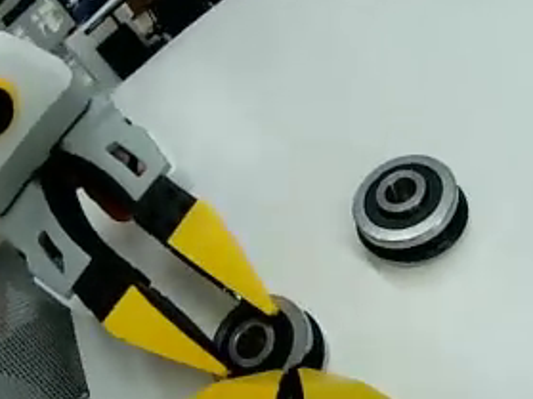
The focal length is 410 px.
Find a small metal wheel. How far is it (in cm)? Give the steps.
Position in the image: (407, 207)
Edges: (359, 234), (457, 186)
Apparent span = sqrt((457 - 359)^2 + (234 - 186)^2) = 109 px
True span: about 4.0 cm
Distance = focal length * true span / apparent span = 410 * 4.0 / 109 = 15.0 cm
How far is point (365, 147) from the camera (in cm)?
20.2
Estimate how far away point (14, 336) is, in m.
0.217
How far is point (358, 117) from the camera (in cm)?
22.2
